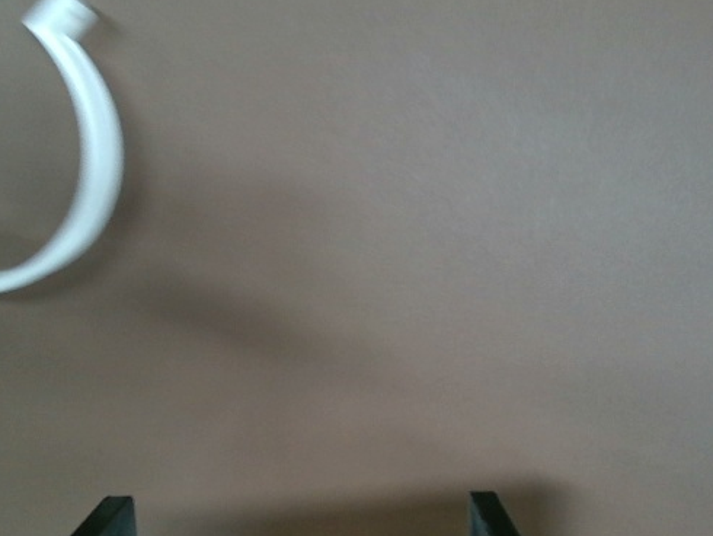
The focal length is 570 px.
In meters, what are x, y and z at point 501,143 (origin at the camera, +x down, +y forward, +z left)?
(-0.068, 0.316, -0.079)

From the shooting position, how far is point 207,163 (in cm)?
30.9

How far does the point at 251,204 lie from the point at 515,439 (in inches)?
8.54

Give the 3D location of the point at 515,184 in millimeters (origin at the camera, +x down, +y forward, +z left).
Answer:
(-47, 320, -89)

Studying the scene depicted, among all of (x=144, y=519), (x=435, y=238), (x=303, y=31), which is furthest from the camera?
(x=144, y=519)

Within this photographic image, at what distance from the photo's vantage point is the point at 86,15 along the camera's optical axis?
0.931 feet

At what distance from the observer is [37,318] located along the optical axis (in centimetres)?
32.0

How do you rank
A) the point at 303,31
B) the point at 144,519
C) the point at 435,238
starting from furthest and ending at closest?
1. the point at 144,519
2. the point at 435,238
3. the point at 303,31

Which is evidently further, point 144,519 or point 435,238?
point 144,519

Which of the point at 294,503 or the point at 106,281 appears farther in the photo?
the point at 294,503

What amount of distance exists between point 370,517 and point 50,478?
20.4 centimetres

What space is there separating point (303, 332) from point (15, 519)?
0.734 ft

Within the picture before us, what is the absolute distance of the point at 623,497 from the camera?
0.365m

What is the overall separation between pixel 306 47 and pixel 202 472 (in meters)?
0.258

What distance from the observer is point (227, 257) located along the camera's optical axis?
31.9cm

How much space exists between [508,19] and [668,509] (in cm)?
32.2

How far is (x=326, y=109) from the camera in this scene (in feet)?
1.007

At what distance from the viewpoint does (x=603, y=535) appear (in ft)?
1.213

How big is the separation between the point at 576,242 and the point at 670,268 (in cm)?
6.0

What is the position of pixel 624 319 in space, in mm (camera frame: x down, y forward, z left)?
(31, 340, -161)

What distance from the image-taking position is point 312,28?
29.8 cm

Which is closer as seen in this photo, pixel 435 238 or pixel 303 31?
pixel 303 31

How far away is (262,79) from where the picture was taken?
30.2 cm
